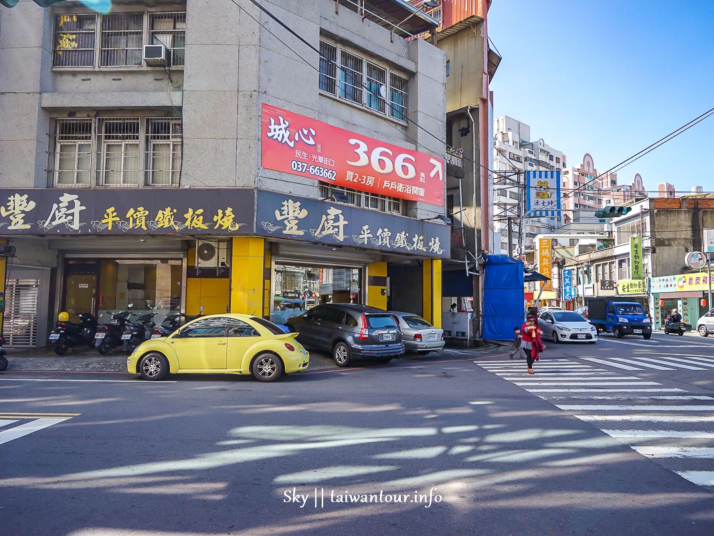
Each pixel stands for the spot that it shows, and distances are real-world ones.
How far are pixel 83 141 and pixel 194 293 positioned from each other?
5.76 m

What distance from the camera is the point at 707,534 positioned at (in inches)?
149

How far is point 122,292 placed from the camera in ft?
58.5

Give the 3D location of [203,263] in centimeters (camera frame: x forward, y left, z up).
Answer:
(1654, 499, 14)

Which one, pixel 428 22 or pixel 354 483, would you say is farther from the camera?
pixel 428 22

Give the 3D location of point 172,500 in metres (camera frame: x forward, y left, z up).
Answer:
(4.40, 1.59, -2.00)

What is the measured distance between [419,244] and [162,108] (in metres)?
9.98

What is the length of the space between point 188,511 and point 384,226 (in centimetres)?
1430

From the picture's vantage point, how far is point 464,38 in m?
25.3

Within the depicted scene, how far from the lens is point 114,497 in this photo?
14.7 ft

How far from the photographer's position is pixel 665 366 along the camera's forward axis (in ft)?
46.4

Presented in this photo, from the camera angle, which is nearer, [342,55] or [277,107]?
[277,107]

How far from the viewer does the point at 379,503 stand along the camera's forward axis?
4.37 meters

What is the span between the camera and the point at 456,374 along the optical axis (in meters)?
13.0

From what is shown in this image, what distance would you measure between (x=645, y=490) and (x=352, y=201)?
47.8 ft

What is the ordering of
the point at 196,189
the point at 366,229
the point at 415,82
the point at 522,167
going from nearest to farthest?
the point at 196,189, the point at 366,229, the point at 415,82, the point at 522,167

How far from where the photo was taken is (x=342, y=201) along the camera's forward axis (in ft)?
58.6

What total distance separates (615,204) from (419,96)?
58.9 meters

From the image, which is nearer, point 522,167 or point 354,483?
point 354,483

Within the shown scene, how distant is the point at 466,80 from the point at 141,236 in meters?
17.5

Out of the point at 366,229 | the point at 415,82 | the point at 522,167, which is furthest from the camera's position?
the point at 522,167

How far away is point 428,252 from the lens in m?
19.8

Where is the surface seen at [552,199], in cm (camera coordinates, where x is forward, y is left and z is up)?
(2606, -1010, 351)
